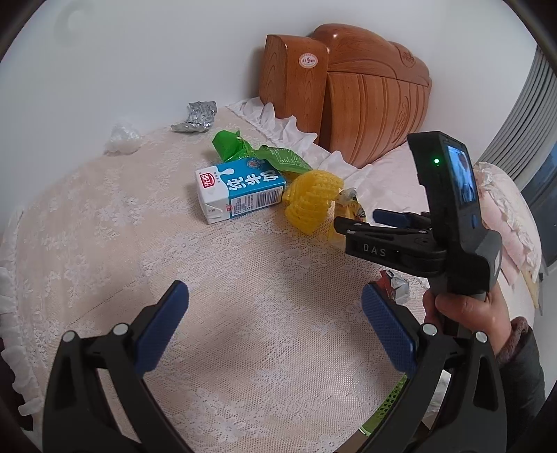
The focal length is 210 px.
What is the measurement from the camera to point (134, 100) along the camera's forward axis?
28.7 cm

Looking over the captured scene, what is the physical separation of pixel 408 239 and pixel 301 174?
0.583 ft

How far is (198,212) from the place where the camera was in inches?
10.81

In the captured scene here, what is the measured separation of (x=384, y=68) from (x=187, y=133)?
0.705 metres

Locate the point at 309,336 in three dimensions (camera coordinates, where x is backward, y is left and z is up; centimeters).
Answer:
(-20.3, -3.6, -11.5)

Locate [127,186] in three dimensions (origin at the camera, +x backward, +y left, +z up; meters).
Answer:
(-0.279, 0.235, 0.065)

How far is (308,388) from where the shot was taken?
0.170 meters

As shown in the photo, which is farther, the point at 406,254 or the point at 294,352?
the point at 294,352

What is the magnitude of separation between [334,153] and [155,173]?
1.038ft

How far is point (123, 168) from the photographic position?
11.76 inches

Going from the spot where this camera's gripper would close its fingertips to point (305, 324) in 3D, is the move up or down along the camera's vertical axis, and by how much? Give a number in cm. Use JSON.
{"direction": "down", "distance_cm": 6.9}

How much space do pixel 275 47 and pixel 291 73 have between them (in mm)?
67

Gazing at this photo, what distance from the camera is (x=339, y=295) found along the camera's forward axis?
0.232m

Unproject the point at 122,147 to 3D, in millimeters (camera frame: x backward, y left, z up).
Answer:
(-301, 279, 145)

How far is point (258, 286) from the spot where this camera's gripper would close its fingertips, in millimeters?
105

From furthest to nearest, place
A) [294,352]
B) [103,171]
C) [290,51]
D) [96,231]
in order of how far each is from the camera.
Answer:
[290,51], [103,171], [96,231], [294,352]

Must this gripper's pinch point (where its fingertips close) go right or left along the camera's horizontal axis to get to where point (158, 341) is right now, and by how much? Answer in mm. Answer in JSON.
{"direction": "left", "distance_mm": 51}

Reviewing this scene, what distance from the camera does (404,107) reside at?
76.3 cm

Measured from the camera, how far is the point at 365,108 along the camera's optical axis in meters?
0.557

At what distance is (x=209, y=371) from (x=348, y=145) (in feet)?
2.149

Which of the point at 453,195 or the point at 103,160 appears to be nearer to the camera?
the point at 453,195

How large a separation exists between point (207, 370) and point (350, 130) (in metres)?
0.644

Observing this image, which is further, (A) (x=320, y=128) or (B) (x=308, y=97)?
(A) (x=320, y=128)

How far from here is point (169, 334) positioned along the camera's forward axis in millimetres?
86

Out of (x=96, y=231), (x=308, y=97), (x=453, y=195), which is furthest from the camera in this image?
(x=308, y=97)

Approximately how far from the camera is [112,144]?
29.4cm

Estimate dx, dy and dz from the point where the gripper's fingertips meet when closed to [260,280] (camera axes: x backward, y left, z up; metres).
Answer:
(-0.103, 0.016, -0.024)
